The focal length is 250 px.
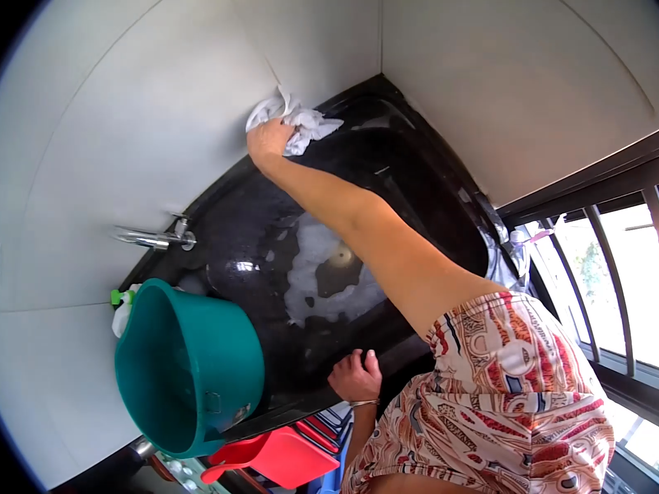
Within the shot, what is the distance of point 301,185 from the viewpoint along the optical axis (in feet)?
1.115

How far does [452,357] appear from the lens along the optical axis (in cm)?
14.4

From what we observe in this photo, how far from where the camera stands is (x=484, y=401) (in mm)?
108

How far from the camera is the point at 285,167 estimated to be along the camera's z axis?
357mm

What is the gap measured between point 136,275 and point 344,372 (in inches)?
23.16

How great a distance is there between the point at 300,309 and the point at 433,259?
1.684 ft

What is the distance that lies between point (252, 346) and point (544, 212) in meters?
0.669

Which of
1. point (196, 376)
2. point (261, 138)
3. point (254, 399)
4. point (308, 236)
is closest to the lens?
point (196, 376)

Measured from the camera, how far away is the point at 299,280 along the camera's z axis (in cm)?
66.9

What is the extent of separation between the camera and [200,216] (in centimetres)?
53.0

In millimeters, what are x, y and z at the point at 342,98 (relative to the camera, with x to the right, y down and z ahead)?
(23, -324, 485)

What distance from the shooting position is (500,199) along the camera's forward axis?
1.329 ft

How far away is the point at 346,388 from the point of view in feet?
1.422

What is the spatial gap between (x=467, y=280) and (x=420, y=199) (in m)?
0.389

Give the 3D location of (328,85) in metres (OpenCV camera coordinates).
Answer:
(-0.008, -0.314, 0.423)

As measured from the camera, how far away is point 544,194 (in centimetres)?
34.5

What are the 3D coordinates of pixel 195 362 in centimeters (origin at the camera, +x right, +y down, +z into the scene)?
(-20.9, 17.5, 32.0)

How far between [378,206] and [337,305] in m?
0.430

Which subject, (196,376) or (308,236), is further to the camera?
(308,236)

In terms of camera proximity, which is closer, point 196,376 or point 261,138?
point 196,376

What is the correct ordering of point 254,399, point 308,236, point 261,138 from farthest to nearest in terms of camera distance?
point 308,236
point 254,399
point 261,138

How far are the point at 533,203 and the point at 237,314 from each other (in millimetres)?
662
